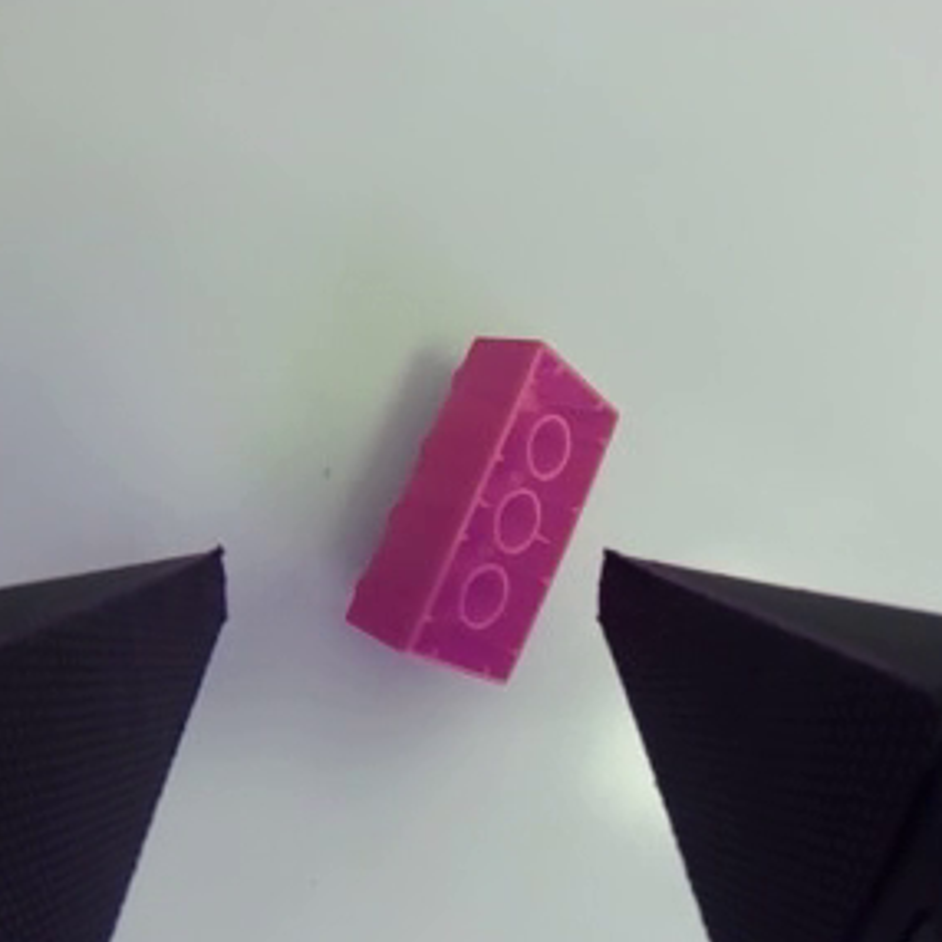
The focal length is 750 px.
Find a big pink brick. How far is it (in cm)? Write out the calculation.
Pixel: (462, 568)
Edge pixels: (422, 653), (558, 361)
Size in pixels = sqrt((558 - 422)**2 + (653 - 361)**2) = 322 px
Physical size ~ 6.4 cm
Distance = focal length * physical size / size in pixels = 750 * 6.4 / 322 = 14.9 cm
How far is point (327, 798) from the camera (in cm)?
14.8
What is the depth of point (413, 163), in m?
0.188
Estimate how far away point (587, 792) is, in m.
0.150
